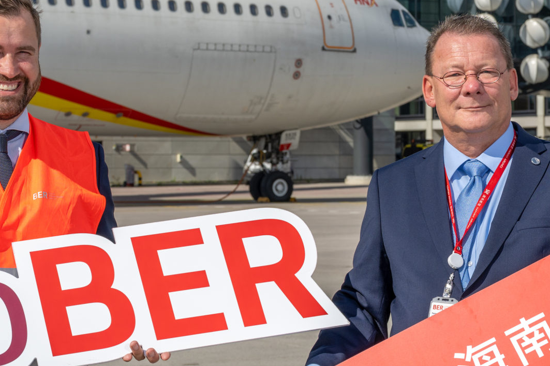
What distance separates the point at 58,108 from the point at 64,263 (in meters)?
20.3

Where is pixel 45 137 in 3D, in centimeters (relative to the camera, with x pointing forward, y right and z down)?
(284, -57, -11)

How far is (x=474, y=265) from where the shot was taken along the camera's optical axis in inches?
115

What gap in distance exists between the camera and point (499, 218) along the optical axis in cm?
288

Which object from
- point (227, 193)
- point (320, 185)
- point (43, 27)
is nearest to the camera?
point (43, 27)

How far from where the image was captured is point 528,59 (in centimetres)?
4736

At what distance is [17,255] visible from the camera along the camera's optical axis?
2.73m

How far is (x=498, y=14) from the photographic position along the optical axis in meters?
49.5

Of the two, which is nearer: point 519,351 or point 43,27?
point 519,351

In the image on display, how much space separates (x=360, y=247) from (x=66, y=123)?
20.8 meters

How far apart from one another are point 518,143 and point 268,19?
21.8 meters

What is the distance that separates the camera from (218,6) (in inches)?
940

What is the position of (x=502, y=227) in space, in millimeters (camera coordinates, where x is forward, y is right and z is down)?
(2878, 543, 106)

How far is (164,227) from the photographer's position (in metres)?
2.97

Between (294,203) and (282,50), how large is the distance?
5.58 m

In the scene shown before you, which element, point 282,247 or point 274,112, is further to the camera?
point 274,112

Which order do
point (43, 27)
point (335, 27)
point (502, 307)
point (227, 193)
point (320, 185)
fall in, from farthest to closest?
point (320, 185), point (227, 193), point (335, 27), point (43, 27), point (502, 307)

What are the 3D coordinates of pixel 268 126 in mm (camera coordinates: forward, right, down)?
(26308, -149, -1279)

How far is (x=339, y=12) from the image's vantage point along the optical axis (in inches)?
1010

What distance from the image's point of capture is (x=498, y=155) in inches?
117

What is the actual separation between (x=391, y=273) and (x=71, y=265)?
817mm

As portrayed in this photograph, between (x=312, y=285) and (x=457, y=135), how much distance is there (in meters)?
0.52

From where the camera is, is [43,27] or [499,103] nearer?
[499,103]
